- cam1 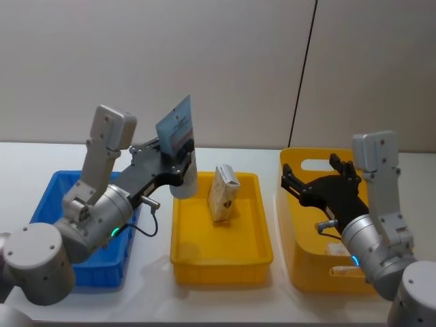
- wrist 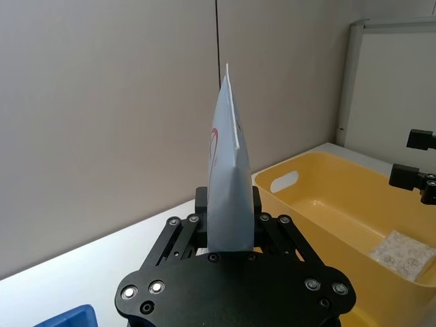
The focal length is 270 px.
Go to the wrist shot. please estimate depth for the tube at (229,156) 0.123 m
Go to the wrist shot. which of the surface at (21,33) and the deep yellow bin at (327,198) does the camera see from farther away the deep yellow bin at (327,198)
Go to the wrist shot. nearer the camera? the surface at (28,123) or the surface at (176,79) the surface at (28,123)
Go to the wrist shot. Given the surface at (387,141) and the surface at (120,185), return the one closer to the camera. the surface at (120,185)
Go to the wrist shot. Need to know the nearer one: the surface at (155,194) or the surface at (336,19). the surface at (155,194)
